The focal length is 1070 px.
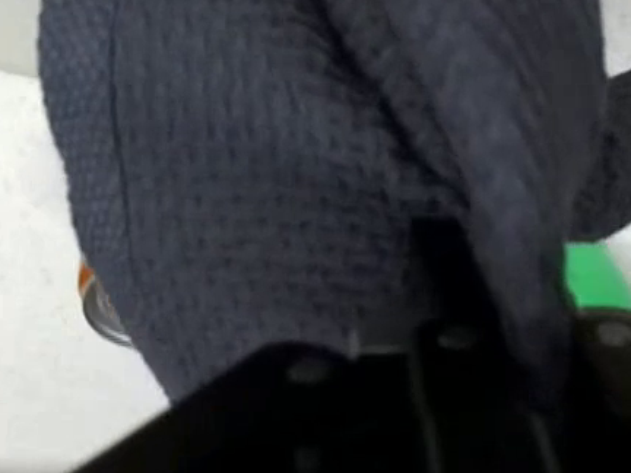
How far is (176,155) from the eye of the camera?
18.1 centimetres

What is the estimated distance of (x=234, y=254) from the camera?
17.4 cm

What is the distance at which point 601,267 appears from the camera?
1.720ft

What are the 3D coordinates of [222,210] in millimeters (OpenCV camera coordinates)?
(-15, -4, 176)

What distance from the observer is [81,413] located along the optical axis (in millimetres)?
589

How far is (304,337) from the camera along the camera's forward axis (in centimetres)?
16.6

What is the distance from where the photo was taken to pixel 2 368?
1.829 ft

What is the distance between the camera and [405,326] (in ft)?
0.509

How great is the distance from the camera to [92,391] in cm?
57.4

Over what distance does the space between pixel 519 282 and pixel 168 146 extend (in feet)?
0.226

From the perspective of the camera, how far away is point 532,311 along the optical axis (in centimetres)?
13.9

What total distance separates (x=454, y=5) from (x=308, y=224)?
0.041 metres

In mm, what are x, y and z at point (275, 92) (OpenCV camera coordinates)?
(-7, -24, 174)

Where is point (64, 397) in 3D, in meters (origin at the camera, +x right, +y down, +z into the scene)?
(-0.135, 0.087, 0.577)

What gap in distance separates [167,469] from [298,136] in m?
0.079
